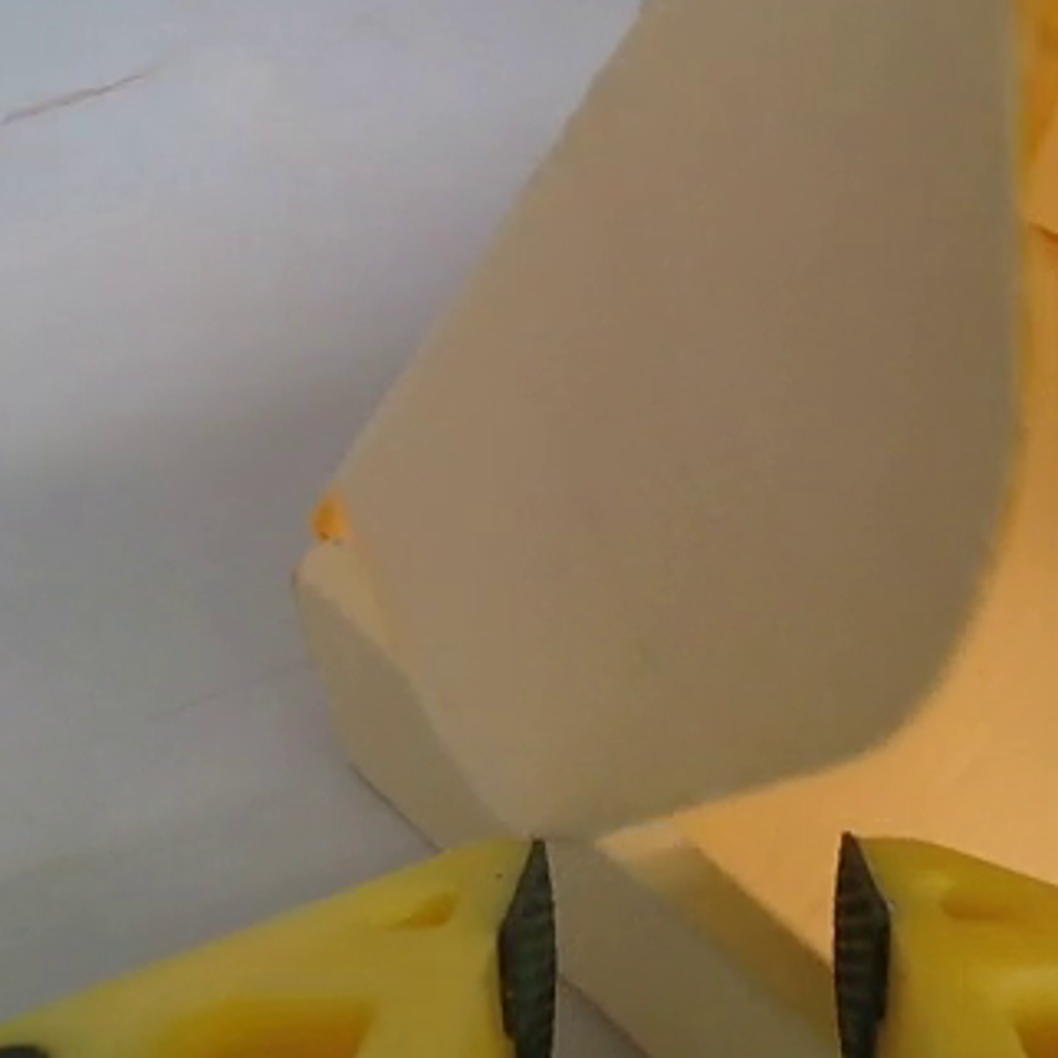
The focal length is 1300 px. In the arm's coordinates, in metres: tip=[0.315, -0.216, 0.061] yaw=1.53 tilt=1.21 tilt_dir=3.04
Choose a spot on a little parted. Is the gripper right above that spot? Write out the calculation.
Little parted: at (681, 1020)
Spot straight below the gripper: (669, 982)
Offset right in the image ≈ 0.003 m
Offset up in the image ≈ 0.002 m
Image right, in the arm's axes = (cos(yaw), sin(yaw)) = (cos(1.53), sin(1.53)) = (0.041, 0.999)
Image up, in the arm's axes = (-sin(yaw), cos(yaw)) = (-0.999, 0.041)
Move = offset right * image right + offset up * image up = 0.003 * (0.041, 0.999) + 0.002 * (-0.999, 0.041) = (-0.002, 0.003) m
Target = tip + move = (0.315, -0.216) + (-0.002, 0.003) = (0.313, -0.213) m
Distance to move = sqrt((-0.002)^2 + 0.003^2) = 0.004 m
Lined up (within 0.02 m)? 0.004 < 0.02, so yes
